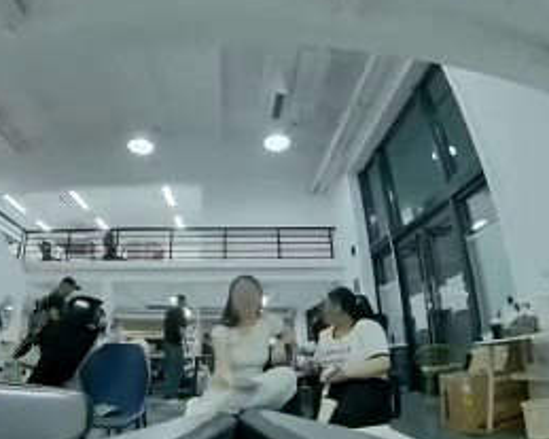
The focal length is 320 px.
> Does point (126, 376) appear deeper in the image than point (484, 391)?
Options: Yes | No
No
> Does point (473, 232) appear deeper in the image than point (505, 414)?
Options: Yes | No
Yes
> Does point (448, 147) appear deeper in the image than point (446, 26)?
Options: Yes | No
Yes
